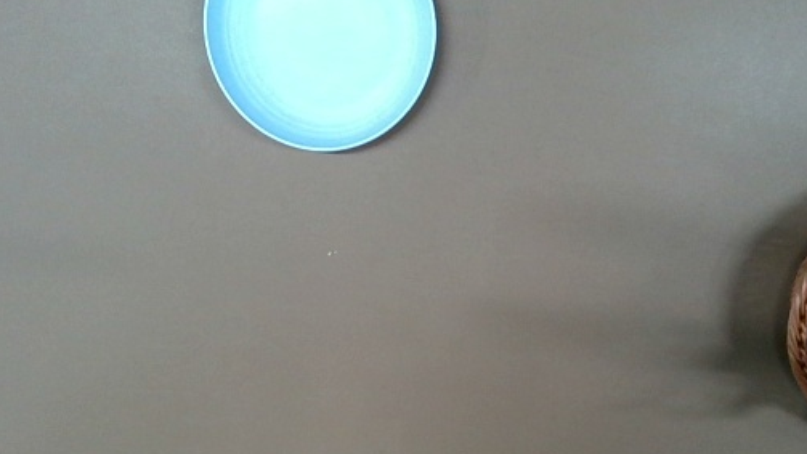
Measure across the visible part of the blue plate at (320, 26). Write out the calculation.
True size ≈ 19.7 cm
Opposite edges: (204, 26), (437, 26)
Apparent size = 437 − 204 = 233 px
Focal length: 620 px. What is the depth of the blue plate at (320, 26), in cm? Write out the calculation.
Distance from the camera = focal length × true size ÷ apparent size = 620 × 19.7 ÷ 233 = 52.4 cm
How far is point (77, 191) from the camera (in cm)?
58.6
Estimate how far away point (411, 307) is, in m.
0.614
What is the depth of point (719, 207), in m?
0.582
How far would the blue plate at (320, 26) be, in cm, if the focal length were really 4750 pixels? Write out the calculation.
Distance from the camera = focal length × true size ÷ apparent size = 4750 × 19.7 ÷ 233 = 401.6 cm
